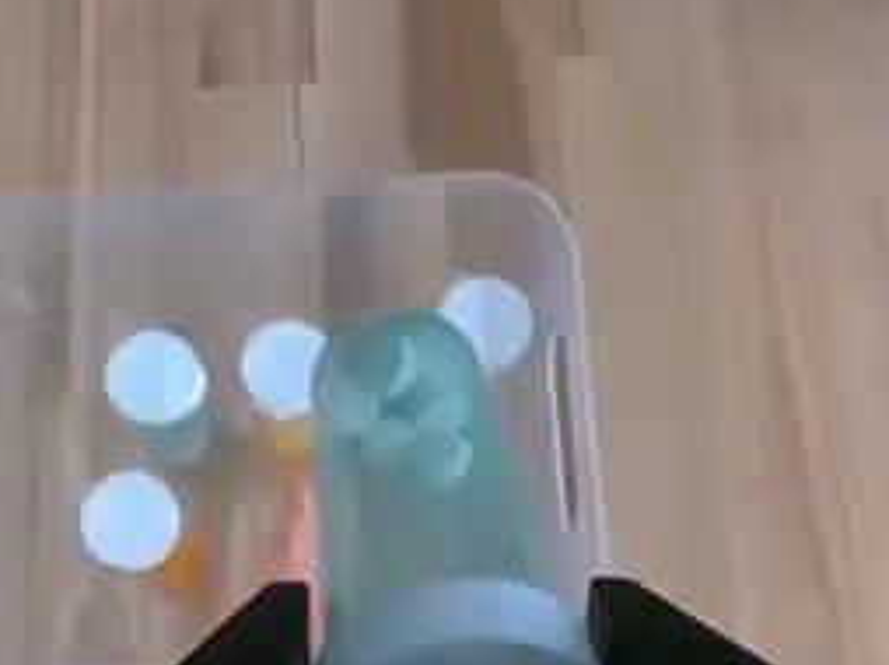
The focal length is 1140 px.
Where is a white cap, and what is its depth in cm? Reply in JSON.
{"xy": [127, 519], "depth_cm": 30.3}
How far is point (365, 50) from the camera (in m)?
0.412
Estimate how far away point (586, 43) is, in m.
0.413
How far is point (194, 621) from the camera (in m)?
0.357
